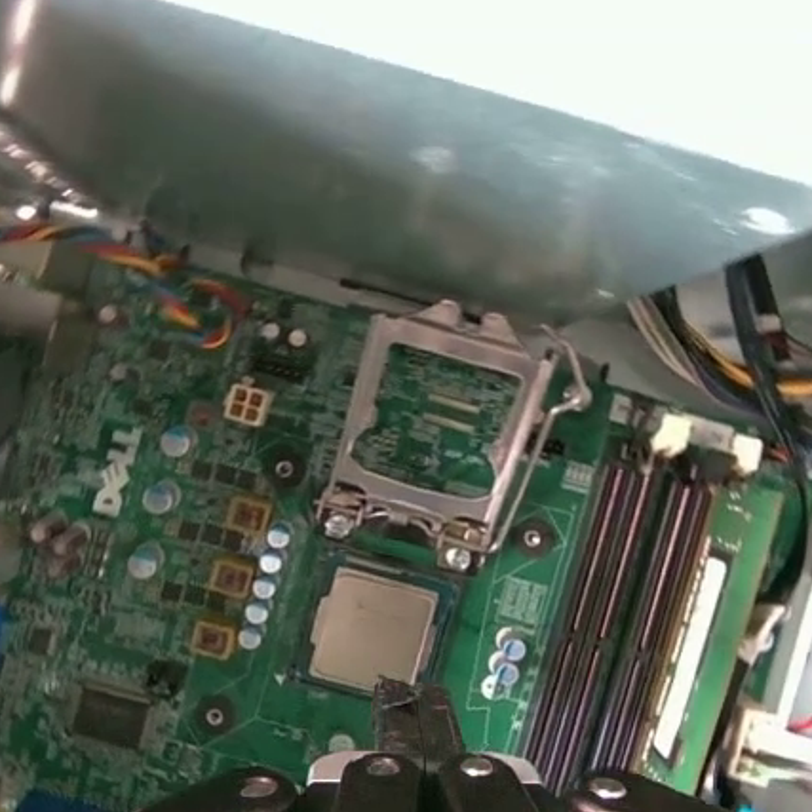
Before I do anything, I need to know how wide the cpu at (375, 630) is. No need to be exact.
Answer:
Approximately 0.03 m.
Please tell me the depth of the cpu at (375, 630) as seen from the camera. No need to be exact.
Answer:
About 0.21 m.
